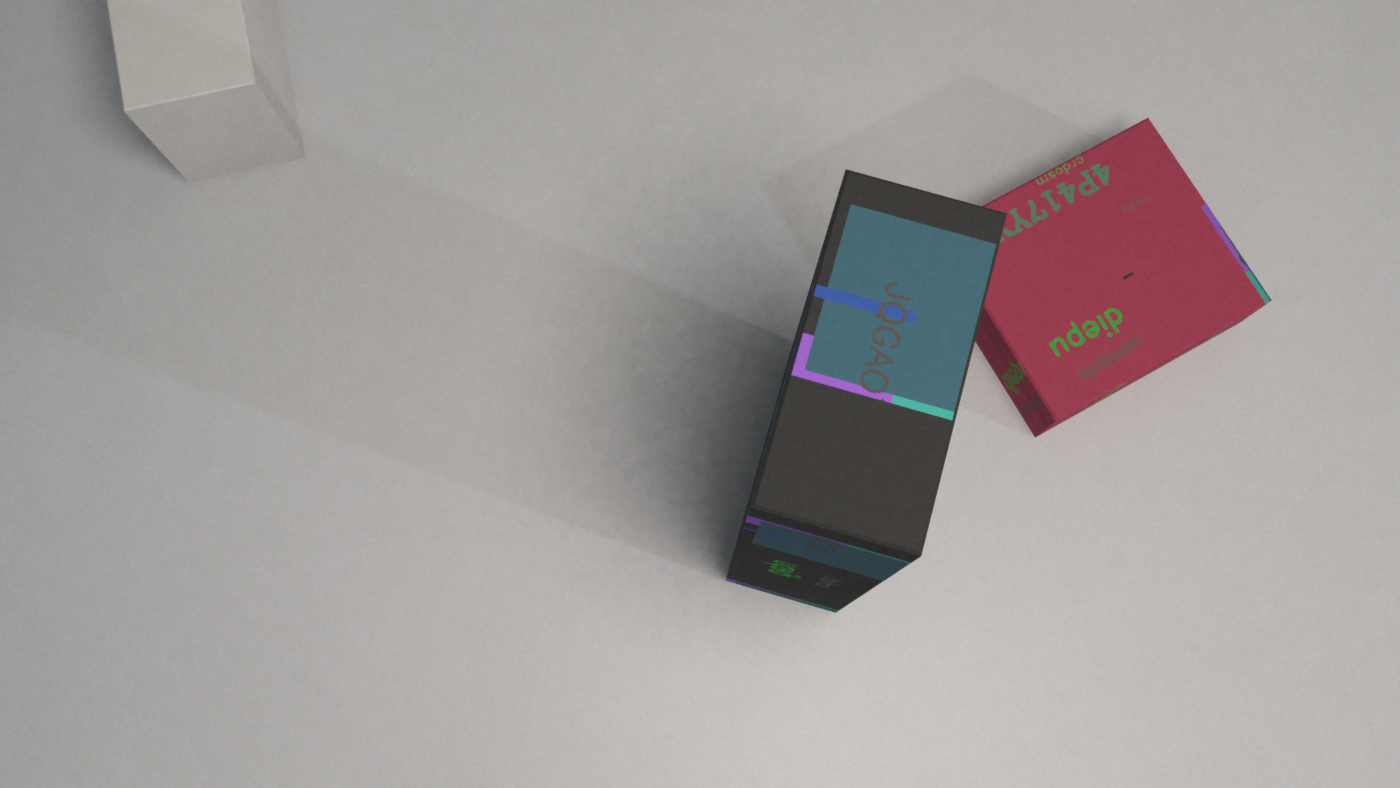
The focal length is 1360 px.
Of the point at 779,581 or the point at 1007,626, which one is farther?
the point at 1007,626

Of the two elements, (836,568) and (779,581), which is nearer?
(836,568)

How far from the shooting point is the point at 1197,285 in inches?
18.36

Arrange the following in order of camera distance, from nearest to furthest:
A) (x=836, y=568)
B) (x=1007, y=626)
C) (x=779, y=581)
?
(x=836, y=568) < (x=779, y=581) < (x=1007, y=626)

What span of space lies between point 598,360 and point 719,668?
0.382ft

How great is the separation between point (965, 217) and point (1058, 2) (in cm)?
24.3

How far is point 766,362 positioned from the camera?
48.8 cm

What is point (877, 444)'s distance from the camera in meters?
0.31

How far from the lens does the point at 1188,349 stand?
47.7cm

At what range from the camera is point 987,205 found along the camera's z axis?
0.47 metres

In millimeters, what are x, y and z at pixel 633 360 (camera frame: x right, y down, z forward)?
(-24, -12, 487)

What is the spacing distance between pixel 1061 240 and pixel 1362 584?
159 millimetres

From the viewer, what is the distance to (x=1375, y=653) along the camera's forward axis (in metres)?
0.47

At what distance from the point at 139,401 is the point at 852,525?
0.966ft

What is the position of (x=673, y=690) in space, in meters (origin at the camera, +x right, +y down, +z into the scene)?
(-0.009, 0.100, 0.461)

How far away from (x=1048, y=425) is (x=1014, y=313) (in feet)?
0.13

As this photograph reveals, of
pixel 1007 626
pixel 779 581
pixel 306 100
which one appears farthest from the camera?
pixel 306 100

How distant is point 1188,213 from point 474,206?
0.25 meters

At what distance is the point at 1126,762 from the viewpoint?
457 millimetres

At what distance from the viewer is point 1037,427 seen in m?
0.47

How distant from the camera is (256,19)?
47.0 cm

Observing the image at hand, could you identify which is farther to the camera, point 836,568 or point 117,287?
point 117,287

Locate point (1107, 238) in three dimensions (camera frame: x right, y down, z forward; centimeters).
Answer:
(14.1, -5.4, 47.0)
